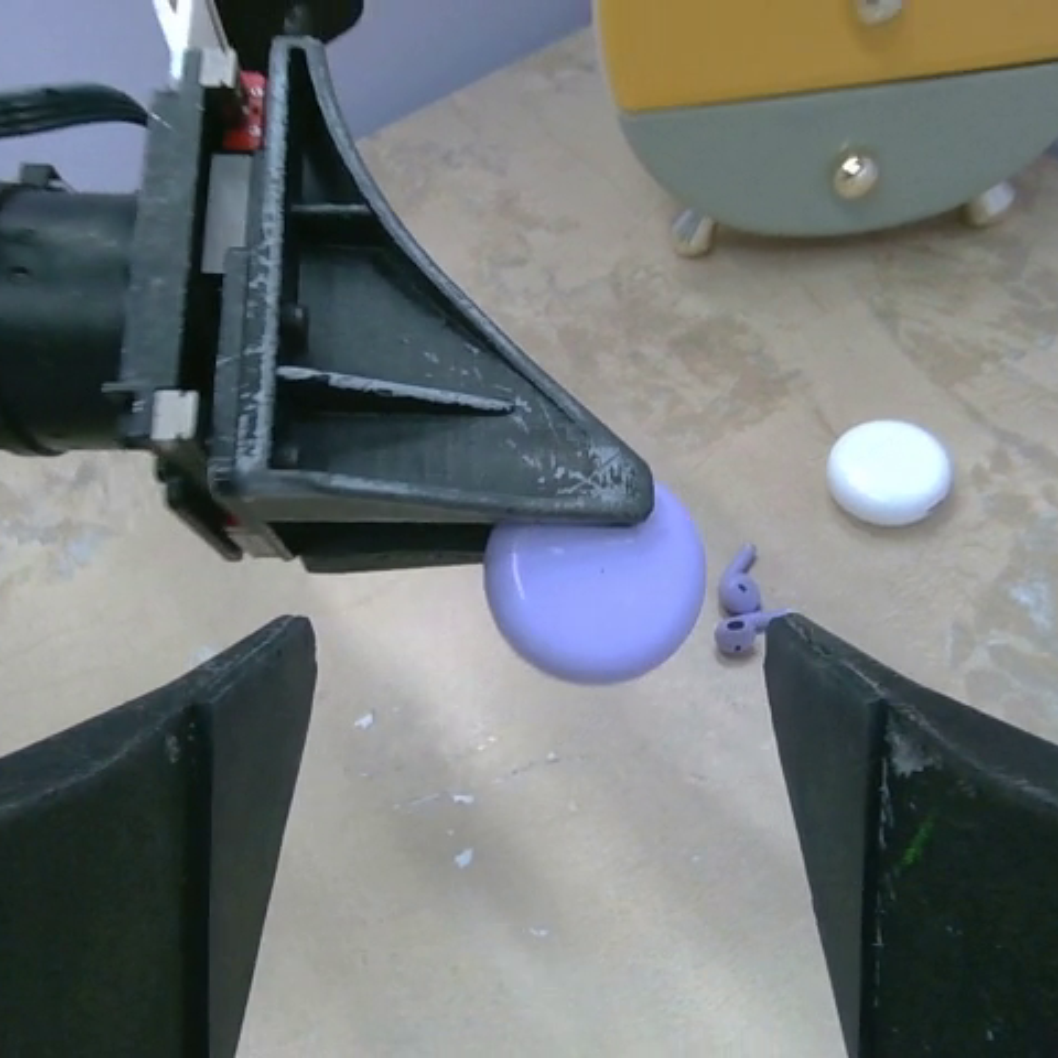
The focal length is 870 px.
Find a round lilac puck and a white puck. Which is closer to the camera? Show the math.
Round lilac puck: pixel (598, 605), depth ~ 18.6 cm
White puck: pixel (891, 472), depth ~ 35.1 cm
Comparison: 18.6 < 35.1
Closer: round lilac puck
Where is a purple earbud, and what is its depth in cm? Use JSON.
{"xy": [739, 594], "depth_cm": 34.2}
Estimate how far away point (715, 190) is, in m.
0.425
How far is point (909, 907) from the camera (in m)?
0.093
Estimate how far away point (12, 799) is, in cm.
7.2
